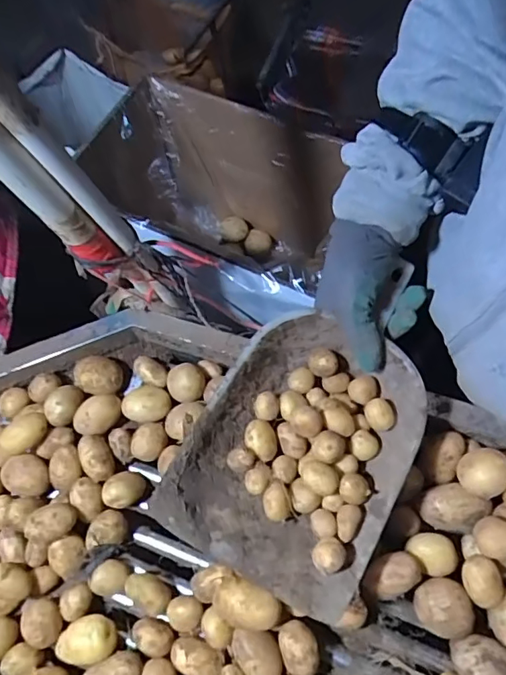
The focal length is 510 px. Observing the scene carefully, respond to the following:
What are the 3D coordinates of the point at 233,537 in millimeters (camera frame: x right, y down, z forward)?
(-17, 175, 445)

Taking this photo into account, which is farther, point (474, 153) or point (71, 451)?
point (71, 451)

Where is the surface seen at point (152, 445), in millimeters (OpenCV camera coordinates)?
(-109, 117, 552)

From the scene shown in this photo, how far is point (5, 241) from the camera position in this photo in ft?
2.588

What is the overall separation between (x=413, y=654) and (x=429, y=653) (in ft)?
0.047

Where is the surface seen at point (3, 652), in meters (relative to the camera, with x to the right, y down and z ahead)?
(-0.243, 0.307, 0.498)

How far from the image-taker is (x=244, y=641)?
46.5 cm

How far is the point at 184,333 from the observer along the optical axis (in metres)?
0.579

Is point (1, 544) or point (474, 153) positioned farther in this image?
point (1, 544)

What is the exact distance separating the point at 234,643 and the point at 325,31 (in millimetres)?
930

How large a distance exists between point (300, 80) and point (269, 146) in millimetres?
183

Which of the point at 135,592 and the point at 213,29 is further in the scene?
the point at 213,29

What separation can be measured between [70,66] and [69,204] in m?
0.742

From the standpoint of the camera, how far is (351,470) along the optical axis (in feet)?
1.539

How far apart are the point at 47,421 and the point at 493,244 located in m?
0.487

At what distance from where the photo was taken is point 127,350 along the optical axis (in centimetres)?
63.4

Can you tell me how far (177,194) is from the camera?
87.1 cm

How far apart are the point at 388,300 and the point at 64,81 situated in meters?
0.880

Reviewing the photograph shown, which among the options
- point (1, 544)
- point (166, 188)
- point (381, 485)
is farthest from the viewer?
point (166, 188)

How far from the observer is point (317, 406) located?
0.485 metres

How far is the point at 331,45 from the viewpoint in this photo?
0.921 metres

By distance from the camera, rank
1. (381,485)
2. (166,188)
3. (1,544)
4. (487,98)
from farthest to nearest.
(166,188) → (1,544) → (381,485) → (487,98)

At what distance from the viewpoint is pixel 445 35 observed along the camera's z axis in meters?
0.392
